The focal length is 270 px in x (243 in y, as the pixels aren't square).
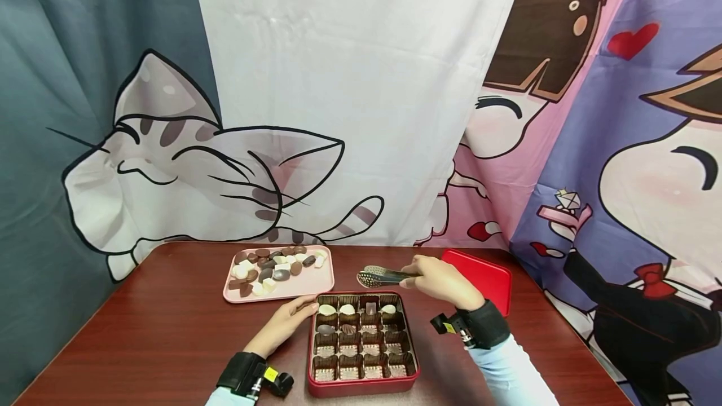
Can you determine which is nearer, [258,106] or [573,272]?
[258,106]

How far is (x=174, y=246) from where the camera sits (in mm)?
708

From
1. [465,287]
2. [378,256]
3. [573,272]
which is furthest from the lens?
[378,256]

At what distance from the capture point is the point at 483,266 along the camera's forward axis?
0.75 meters

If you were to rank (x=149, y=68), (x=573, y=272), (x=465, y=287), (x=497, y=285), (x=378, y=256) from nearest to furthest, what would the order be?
(x=465, y=287), (x=149, y=68), (x=573, y=272), (x=497, y=285), (x=378, y=256)

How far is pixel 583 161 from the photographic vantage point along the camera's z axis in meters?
0.57

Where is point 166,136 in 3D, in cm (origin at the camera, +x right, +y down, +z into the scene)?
(-39.5, -14.5, 52.3)

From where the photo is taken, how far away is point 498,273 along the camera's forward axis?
0.73 meters

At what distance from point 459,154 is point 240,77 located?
1.635 ft

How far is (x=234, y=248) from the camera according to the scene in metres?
0.71

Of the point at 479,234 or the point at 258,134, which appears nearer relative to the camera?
the point at 258,134

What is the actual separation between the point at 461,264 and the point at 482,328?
41.4 centimetres

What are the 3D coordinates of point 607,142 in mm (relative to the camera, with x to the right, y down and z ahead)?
(455, -130, 515)

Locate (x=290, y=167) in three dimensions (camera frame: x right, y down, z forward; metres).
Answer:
(-0.176, -0.090, 0.596)

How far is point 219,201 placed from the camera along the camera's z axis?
65.7cm

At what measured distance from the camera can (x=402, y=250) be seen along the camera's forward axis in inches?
31.78

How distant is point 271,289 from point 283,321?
0.482 ft

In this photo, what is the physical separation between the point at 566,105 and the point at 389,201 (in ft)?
1.39

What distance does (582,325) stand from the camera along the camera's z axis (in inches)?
23.33

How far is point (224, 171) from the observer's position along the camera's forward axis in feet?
1.97

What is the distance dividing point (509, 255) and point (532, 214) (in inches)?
8.33

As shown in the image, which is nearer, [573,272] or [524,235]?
[573,272]

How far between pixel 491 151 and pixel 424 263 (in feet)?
1.10
